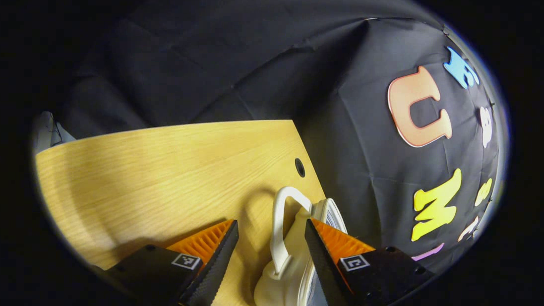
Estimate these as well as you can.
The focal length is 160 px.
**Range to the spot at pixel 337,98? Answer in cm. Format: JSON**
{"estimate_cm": 41.4}

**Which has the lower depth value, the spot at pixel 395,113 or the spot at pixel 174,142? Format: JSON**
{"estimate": "spot at pixel 174,142"}

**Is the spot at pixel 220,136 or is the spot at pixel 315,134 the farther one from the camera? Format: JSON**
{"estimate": "spot at pixel 315,134"}

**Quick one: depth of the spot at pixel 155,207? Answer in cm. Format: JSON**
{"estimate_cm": 7.5}

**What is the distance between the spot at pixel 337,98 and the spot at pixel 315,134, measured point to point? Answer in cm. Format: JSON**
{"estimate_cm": 14.5}

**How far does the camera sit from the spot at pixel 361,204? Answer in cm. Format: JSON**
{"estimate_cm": 47.6}

